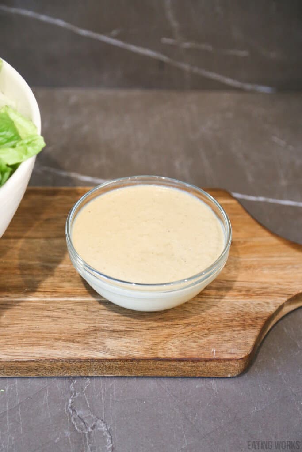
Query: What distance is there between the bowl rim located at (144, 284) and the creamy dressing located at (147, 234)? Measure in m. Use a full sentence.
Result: The Euclidean distance from the bowl rim located at (144, 284) to the creamy dressing located at (147, 234) measures 0.060 m.
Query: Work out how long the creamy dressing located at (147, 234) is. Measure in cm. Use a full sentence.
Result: Taking its longest dimension, the creamy dressing located at (147, 234) measures about 10.8 cm.
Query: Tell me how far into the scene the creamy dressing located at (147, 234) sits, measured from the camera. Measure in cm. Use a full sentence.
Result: The distance between the lens and the creamy dressing located at (147, 234) is 53.7 cm.
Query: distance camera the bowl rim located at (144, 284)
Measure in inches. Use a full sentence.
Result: The camera is separated from the bowl rim located at (144, 284) by 19.1 in.
